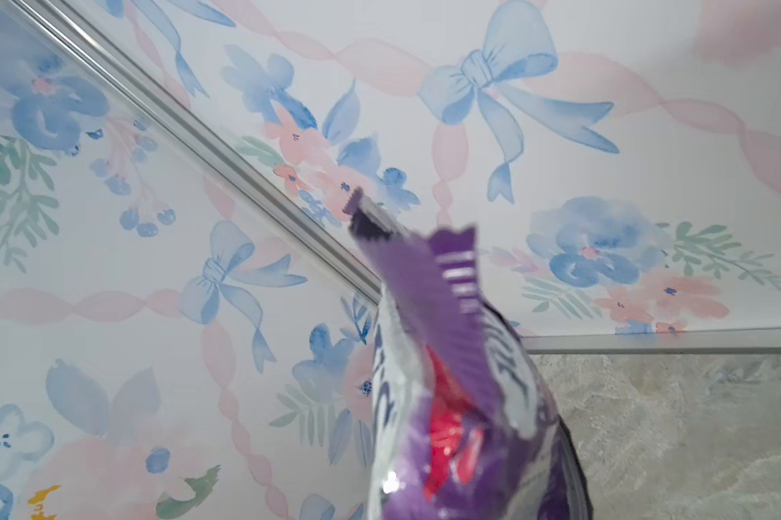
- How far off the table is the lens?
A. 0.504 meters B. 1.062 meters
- A.
